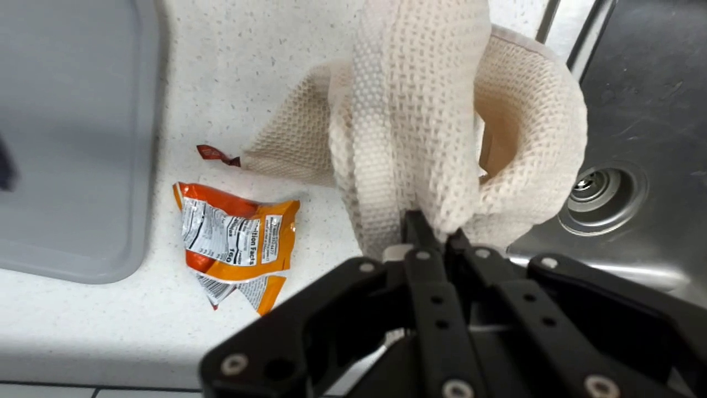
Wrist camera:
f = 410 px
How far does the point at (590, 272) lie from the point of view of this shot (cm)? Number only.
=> 11.7
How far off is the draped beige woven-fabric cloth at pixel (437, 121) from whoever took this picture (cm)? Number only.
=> 14.8
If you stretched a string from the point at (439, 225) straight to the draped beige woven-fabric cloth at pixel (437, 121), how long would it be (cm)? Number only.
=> 3.8
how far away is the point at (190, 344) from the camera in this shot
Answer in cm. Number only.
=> 46.5
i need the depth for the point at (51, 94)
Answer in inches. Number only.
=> 12.0
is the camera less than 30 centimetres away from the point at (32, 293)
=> No.
